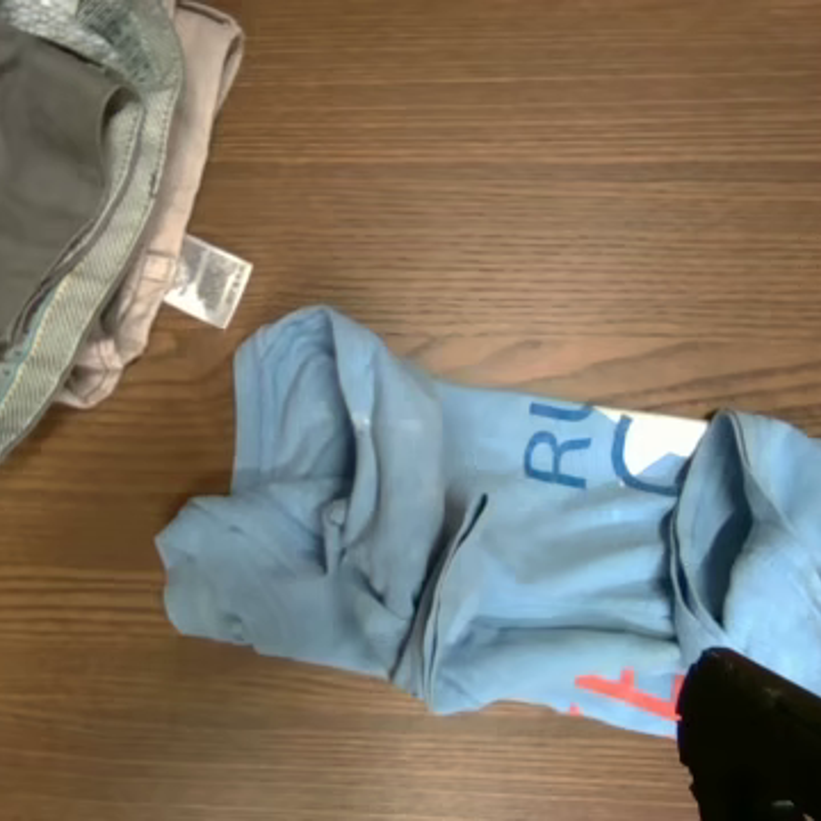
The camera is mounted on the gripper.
| which closer to hand, the blue fabric at x=441, y=548 or the small white tag at x=213, y=274 | The blue fabric. |
